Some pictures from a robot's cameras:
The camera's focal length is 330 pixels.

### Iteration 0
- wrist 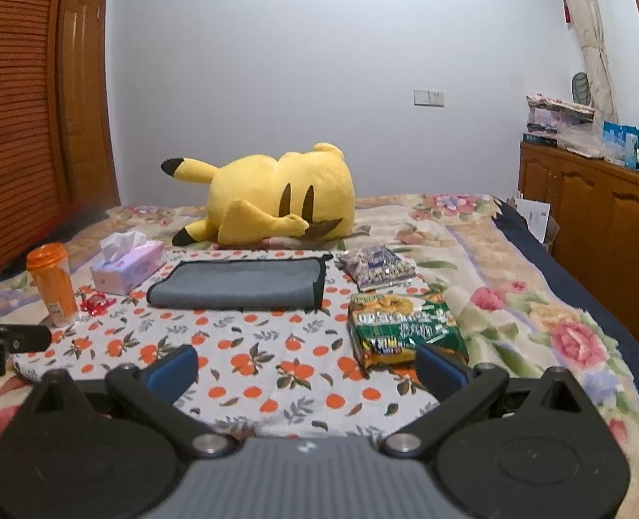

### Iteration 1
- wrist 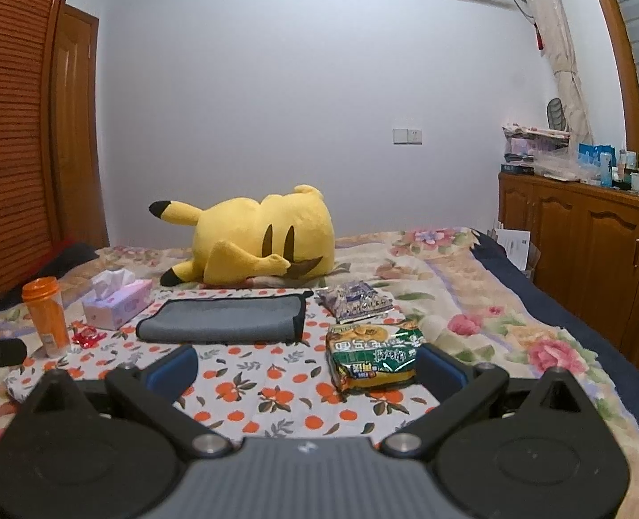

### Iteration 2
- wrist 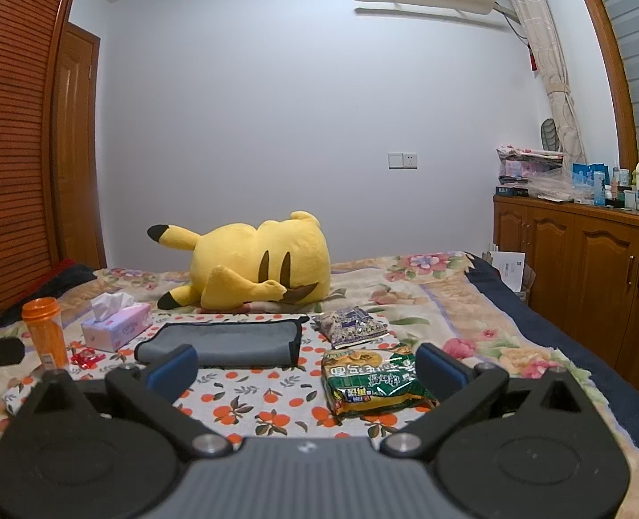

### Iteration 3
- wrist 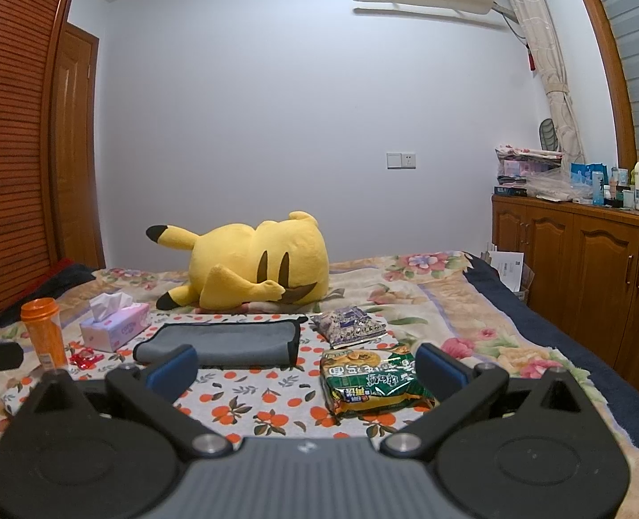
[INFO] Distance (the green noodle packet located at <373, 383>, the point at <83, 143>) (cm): 228
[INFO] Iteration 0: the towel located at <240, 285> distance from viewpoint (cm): 57
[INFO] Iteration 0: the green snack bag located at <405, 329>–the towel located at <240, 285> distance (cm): 31
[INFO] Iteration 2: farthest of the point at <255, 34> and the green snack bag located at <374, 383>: point at <255, 34>
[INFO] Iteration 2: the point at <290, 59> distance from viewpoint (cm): 173
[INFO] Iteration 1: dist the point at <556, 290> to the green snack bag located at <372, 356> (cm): 136
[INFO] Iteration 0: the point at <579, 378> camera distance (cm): 34
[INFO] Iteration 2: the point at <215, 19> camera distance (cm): 166
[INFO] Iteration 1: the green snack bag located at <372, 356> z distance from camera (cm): 41
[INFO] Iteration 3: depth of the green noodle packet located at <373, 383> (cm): 41
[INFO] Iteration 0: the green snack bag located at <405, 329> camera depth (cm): 40
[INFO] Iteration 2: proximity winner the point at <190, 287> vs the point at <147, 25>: point at <190, 287>
